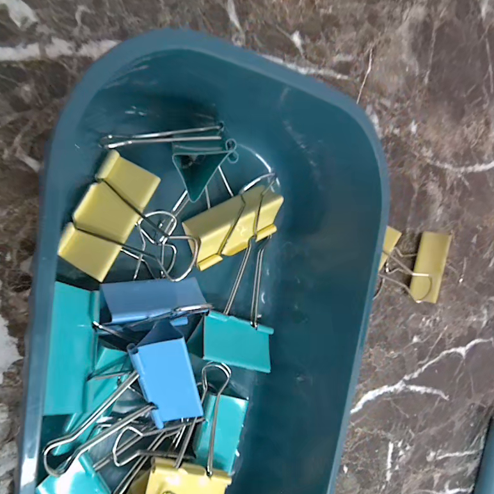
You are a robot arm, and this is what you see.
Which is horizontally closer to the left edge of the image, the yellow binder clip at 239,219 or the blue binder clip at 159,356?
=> the blue binder clip
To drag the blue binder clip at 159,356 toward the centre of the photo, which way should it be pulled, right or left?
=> right
